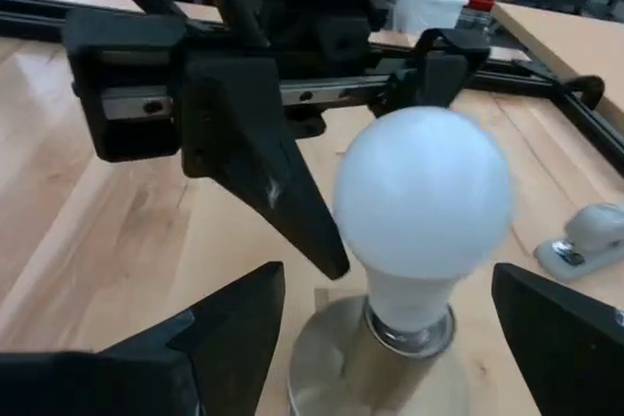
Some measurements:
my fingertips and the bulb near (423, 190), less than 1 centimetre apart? no
